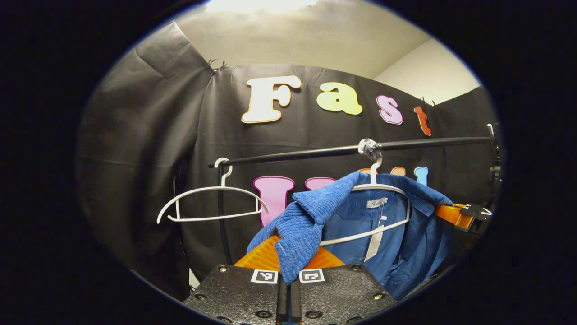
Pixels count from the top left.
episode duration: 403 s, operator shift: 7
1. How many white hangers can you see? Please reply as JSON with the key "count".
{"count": 2}
2. From where this photo was taken, how far away is the dark rail at (315, 153), in centimetres? Answer in a sentence.
That's 26.9 centimetres.
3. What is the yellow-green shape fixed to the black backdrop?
A letter "a"
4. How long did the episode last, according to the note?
The episode lasted 403 seconds.
5. I'm wondering how far the point at (396, 134) is from the dark rail at (315, 153). In centimetres, please. Tell me briefly.
Straight line: 65.1 centimetres.
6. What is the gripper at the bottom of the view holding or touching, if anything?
A blue garment
